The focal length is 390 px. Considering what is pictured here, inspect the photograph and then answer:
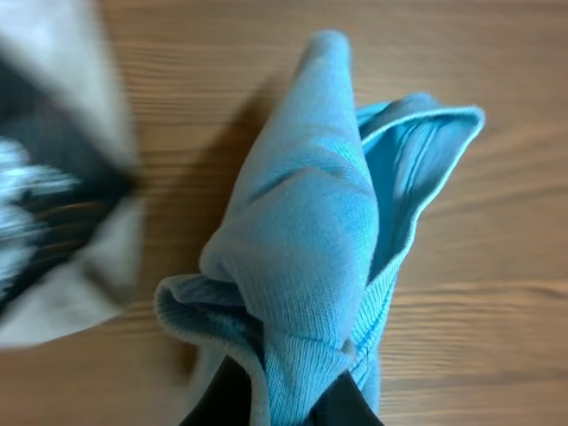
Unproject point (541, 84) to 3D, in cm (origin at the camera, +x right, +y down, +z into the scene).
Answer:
(19.3, -9.6, 28.5)

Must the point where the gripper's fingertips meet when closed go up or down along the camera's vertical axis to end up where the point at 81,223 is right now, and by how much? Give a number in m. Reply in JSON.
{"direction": "up", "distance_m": 0.028}

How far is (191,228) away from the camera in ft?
0.895

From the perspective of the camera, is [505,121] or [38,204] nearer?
[38,204]

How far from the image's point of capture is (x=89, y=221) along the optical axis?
225 mm

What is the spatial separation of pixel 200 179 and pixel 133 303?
10.1cm

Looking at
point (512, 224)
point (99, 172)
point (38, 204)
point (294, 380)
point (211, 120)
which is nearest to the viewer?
point (294, 380)

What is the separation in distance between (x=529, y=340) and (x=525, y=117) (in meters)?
0.172

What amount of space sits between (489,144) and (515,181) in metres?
0.035

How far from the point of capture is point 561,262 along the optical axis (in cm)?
29.6

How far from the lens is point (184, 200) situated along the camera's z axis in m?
0.271

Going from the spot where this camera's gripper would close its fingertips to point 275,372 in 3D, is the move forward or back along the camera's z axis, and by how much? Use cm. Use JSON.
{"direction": "back", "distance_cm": 2.7}

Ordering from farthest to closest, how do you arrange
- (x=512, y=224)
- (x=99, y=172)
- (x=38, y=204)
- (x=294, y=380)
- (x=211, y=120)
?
(x=512, y=224) > (x=211, y=120) > (x=99, y=172) > (x=38, y=204) > (x=294, y=380)

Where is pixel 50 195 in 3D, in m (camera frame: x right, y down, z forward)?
(-0.125, -0.009, 0.205)

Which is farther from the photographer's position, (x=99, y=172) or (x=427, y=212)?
(x=427, y=212)

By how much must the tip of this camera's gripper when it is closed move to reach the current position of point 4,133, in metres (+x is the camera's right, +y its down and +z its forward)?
(-0.143, -0.075, 0.101)

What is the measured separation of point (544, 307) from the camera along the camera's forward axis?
0.977ft

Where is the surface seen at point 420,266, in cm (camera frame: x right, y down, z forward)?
(10.3, 4.0, 28.8)

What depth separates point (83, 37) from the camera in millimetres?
237

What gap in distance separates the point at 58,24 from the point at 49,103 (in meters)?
0.052

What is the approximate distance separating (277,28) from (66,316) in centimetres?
23.4

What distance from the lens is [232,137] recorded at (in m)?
0.271

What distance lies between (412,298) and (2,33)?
31.0cm

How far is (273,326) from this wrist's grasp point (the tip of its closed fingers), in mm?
26

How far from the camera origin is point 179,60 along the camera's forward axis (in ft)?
0.867

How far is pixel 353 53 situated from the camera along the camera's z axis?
273 mm

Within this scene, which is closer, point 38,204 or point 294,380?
point 294,380
